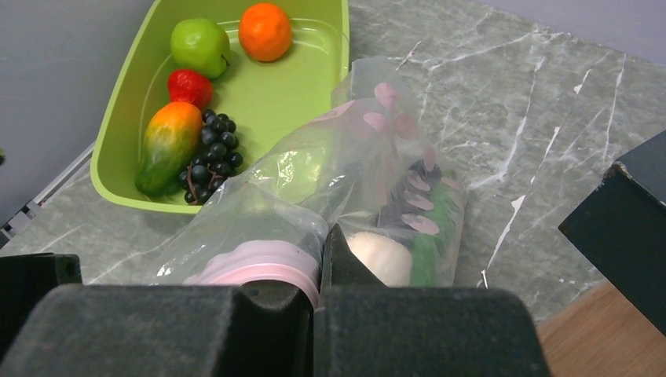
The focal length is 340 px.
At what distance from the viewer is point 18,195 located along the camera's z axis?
1.523ft

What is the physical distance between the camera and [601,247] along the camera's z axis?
11.4 cm

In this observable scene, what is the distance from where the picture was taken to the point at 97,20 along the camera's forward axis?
45.0 cm

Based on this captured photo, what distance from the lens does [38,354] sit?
0.030m

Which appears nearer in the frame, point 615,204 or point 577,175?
point 615,204

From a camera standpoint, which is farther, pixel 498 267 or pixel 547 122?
pixel 547 122

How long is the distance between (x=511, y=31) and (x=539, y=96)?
0.119m

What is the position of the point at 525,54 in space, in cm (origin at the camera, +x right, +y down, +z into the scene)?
(26.5, -18.8, 47.9)

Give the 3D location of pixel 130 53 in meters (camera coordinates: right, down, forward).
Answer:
(-0.269, -0.171, 0.435)

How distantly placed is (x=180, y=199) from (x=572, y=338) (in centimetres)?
44.8

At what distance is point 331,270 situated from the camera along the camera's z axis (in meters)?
0.090

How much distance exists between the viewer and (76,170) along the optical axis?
1.602ft

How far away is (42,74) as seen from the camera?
0.427 m

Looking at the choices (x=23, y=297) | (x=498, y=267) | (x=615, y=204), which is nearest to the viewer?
(x=615, y=204)

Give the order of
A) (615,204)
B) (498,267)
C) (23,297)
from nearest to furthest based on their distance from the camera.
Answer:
(615,204) < (23,297) < (498,267)

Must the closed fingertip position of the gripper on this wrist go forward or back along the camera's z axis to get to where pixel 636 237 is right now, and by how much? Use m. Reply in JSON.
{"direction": "back", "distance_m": 0.050}

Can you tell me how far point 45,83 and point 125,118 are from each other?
126 mm

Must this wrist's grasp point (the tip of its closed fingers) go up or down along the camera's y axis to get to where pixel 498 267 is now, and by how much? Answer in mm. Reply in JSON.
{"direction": "down", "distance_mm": 68}

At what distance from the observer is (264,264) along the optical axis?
86mm

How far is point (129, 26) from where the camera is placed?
1.593ft

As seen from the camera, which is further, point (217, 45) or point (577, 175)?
point (217, 45)

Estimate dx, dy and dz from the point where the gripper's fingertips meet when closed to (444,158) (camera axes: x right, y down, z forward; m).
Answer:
(0.137, -0.054, 0.273)

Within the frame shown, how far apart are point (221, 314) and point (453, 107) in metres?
0.466

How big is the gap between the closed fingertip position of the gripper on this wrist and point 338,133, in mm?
51

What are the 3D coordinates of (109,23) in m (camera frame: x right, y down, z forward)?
(-0.316, -0.225, 0.463)

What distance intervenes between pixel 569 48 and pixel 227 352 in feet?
1.956

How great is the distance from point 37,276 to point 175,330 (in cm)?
19.8
